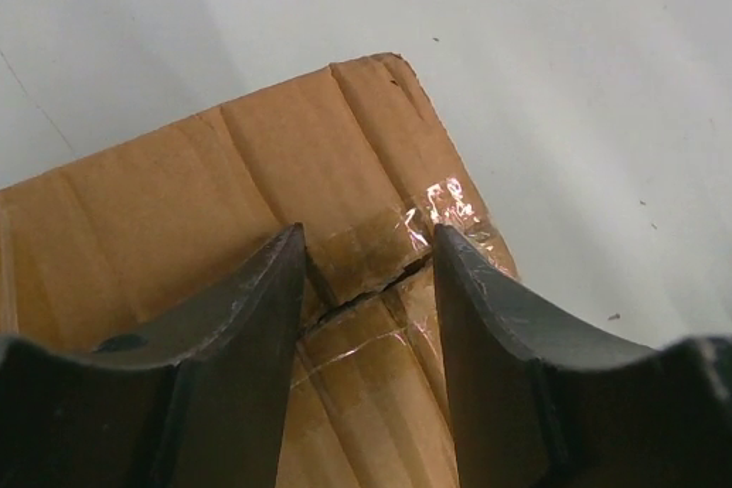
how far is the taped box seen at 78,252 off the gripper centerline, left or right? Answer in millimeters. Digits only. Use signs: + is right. -68
